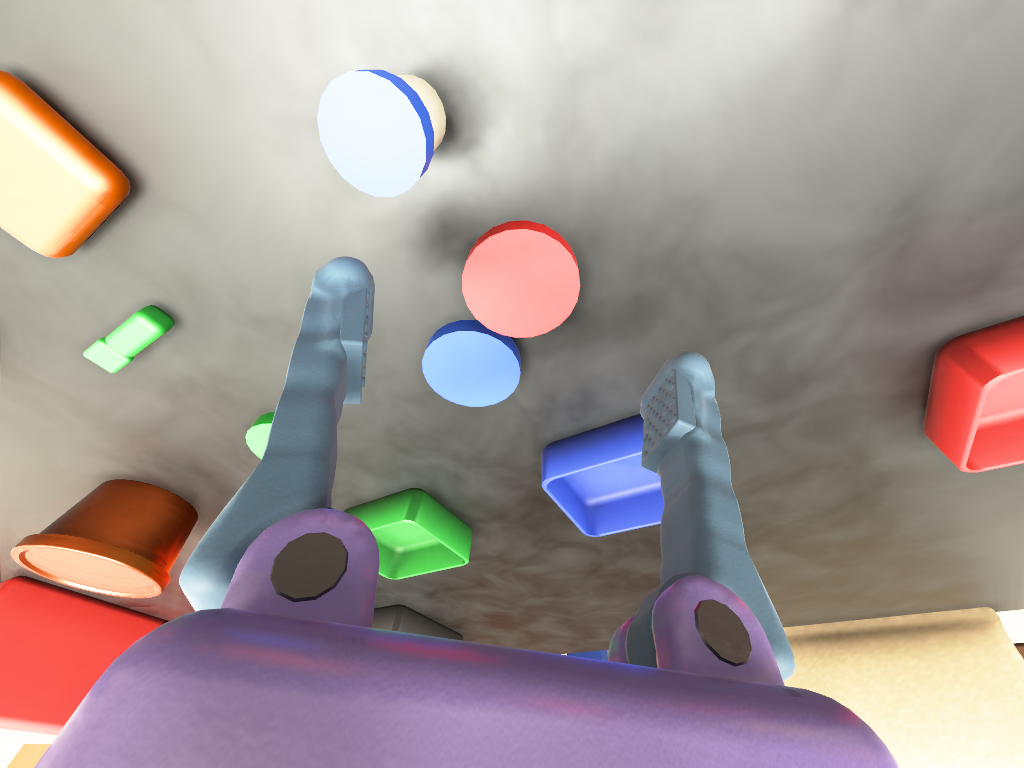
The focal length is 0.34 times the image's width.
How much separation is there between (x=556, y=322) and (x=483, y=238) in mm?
50

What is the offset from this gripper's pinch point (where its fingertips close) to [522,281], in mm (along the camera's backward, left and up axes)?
(-30, -1, 29)

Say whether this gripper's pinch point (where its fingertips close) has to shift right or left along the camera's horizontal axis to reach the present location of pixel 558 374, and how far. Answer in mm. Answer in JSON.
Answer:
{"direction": "right", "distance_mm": 23}

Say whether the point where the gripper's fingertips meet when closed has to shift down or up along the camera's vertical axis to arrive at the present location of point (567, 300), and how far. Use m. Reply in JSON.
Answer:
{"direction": "up", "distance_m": 0.022}

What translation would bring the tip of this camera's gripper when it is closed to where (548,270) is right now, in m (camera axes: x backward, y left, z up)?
(-0.026, -0.012, 0.033)

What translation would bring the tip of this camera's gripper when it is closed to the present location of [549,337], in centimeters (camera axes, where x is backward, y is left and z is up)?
(-6.0, -1.6, 0.8)

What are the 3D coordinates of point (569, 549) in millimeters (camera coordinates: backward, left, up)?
(-350, -53, -153)

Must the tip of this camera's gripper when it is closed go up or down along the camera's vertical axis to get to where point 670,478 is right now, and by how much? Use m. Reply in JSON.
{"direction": "down", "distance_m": 0.042}

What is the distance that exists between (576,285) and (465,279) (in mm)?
48

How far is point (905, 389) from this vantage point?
8.13 inches

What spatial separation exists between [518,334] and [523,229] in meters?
0.05

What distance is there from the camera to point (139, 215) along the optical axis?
0.16 metres

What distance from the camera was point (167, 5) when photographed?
0.390 ft

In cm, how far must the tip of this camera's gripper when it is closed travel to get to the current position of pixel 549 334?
6.2

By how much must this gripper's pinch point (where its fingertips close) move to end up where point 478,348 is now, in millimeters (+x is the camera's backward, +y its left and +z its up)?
(-55, 20, 2)

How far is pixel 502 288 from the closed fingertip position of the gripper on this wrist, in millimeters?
42

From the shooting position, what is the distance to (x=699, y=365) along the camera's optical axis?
0.410 ft

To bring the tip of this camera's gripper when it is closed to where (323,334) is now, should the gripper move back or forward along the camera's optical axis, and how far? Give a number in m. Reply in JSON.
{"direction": "back", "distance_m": 0.041}

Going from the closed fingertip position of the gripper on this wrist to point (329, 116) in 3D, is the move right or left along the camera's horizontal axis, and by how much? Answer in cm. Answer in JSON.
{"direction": "left", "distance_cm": 5.1}

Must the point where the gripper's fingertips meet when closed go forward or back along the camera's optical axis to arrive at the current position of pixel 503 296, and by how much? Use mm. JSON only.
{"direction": "forward", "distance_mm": 35}
